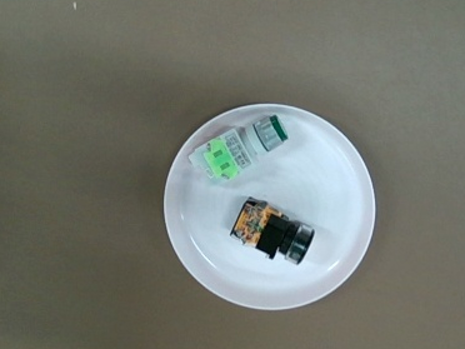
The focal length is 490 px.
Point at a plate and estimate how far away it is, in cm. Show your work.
Location: (315, 179)
Endpoints: (164, 207), (374, 207)
Span in the image = 374 − 164 = 210 px
True span ≈ 18.5 cm
Depth = focal length × true span ÷ span in the image = 490 × 18.5 ÷ 210 = 43.2 cm
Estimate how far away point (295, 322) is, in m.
0.463
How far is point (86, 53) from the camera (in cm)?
41.8
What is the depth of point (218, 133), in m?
0.416
